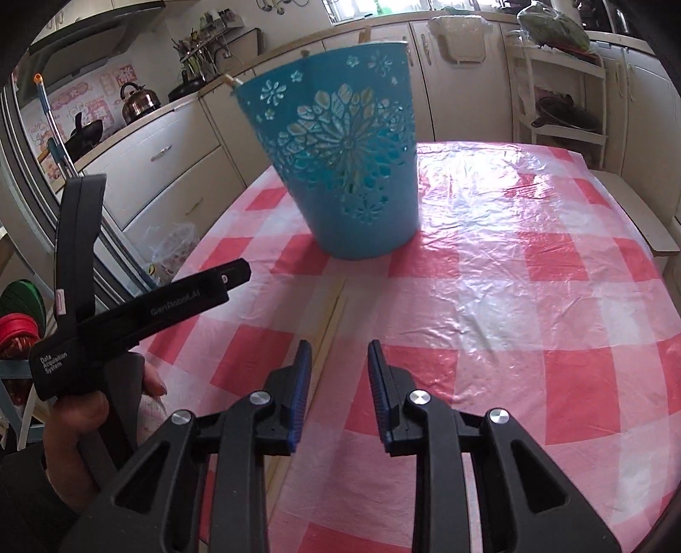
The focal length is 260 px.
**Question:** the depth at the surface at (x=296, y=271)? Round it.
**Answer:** 23 cm

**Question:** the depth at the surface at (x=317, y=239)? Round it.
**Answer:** 23 cm

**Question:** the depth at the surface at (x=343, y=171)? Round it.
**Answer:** 15 cm

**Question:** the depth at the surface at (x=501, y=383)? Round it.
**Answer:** 12 cm

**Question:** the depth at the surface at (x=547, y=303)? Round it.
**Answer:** 14 cm

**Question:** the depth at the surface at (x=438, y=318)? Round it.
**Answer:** 16 cm

